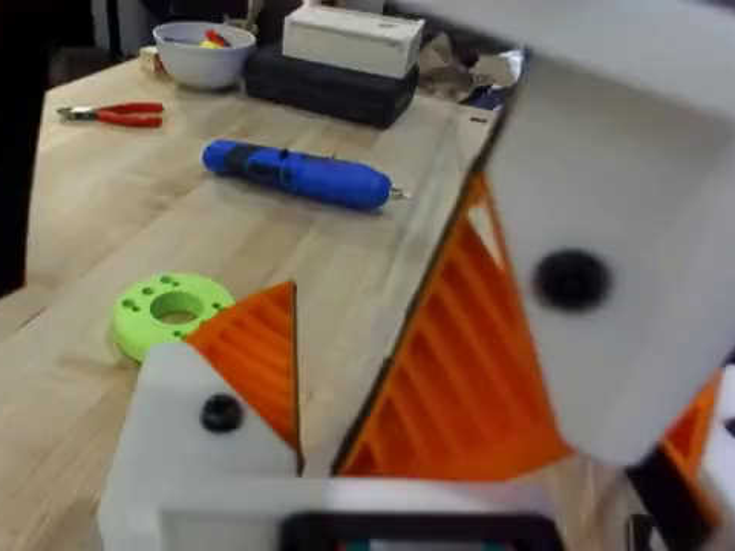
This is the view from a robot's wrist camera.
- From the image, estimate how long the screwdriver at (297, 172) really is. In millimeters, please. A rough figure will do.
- 207 millimeters.
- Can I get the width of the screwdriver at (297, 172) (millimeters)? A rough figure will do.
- 44 millimeters.
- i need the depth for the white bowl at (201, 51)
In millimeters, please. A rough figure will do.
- 786 millimeters.
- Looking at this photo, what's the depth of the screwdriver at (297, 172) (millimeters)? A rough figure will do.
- 579 millimeters.
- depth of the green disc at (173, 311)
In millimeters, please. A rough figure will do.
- 424 millimeters.
